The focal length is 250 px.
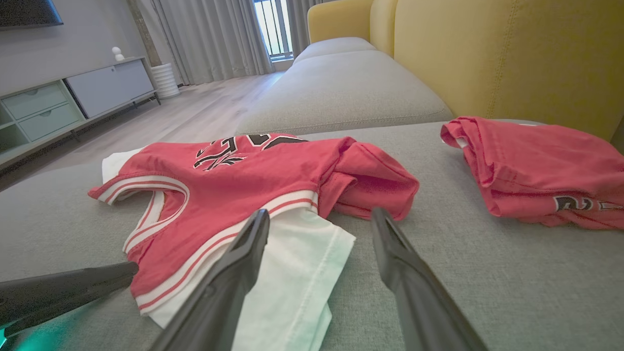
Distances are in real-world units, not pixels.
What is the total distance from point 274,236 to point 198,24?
4.113 m

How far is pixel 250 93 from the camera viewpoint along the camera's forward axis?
263.9cm

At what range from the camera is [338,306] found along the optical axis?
6.25 inches

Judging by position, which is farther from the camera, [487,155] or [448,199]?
[448,199]

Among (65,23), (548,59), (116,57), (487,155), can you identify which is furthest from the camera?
(116,57)

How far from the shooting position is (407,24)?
109.7cm

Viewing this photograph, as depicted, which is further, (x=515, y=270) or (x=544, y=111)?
(x=544, y=111)

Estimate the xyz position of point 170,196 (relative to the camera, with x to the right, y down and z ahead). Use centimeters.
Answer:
(-15.9, 2.3, 28.1)

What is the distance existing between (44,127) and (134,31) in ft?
6.113

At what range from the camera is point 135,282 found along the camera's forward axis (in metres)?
0.189

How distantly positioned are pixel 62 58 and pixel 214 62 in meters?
1.778

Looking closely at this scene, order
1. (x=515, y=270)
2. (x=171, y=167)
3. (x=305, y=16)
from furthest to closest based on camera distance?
(x=305, y=16)
(x=171, y=167)
(x=515, y=270)

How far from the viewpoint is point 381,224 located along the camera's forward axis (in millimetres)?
92

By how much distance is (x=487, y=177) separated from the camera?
0.644ft

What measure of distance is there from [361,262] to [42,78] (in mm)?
2979

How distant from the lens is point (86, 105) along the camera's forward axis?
2.003m

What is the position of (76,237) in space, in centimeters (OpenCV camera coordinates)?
(-25.3, 6.6, 25.8)

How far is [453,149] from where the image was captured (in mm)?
309

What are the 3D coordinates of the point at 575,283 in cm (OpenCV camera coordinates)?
(17.4, 7.1, 14.9)

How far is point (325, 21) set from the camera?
2.475 meters

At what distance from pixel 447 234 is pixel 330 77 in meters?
0.760

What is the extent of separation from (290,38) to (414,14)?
2.834m

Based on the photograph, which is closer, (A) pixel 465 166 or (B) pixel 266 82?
(A) pixel 465 166
